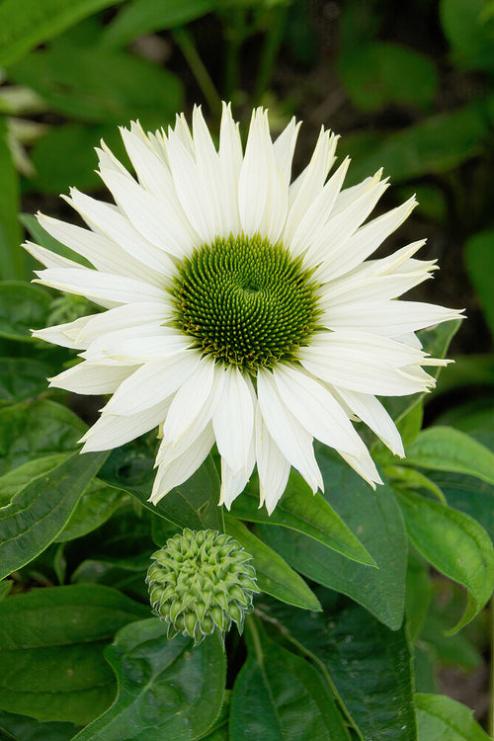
What is the length of the white petal at column 100, row 286 at its widest or tallest, whichever is longer in cm? Roughly is fine. Answer: 3 cm
Check which of the broad green leaf at column 370, row 533 and the white petal at column 100, row 286 is farther from the camera. Answer: the broad green leaf
how wide the flower disc florets at column 245, row 301 is in cm? Roughly is fine. Answer: 3 cm
what is distance between the white petal at column 100, row 286 and the broad green leaf at column 370, row 533
Report lengths in cm. Roughly is fine. Answer: 10 cm
